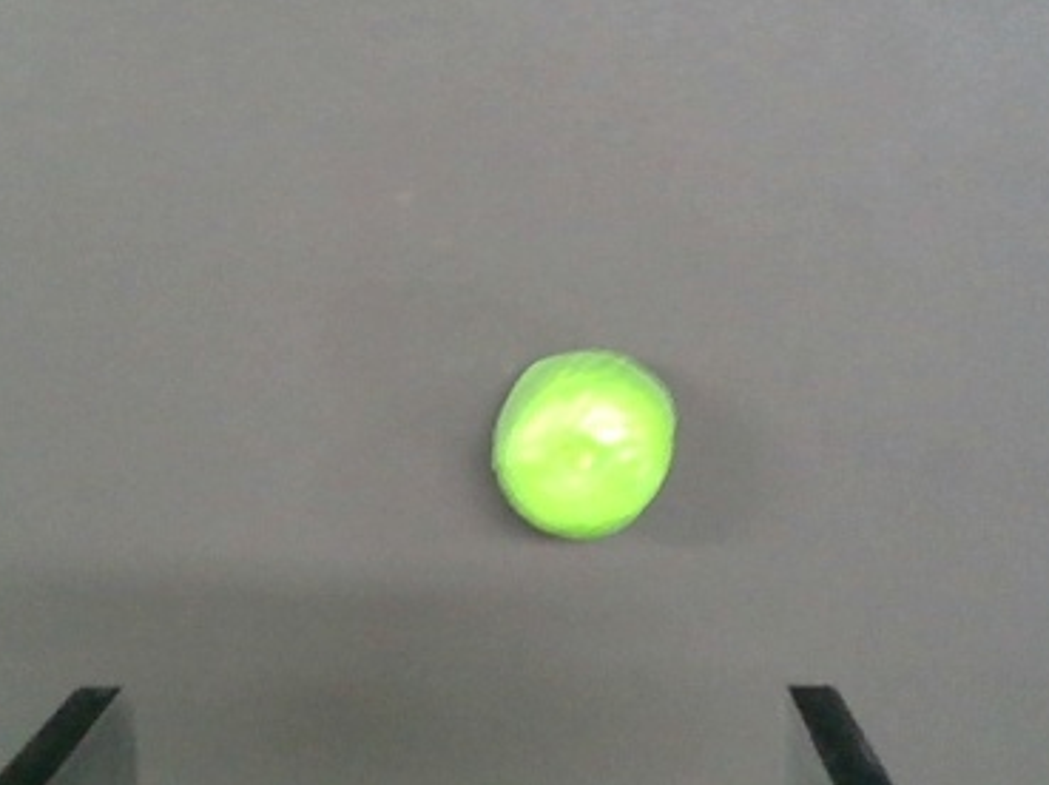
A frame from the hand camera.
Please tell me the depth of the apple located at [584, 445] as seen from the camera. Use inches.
Approx. 16.1 inches.

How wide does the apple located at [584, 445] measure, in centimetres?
Approx. 6.9 centimetres.

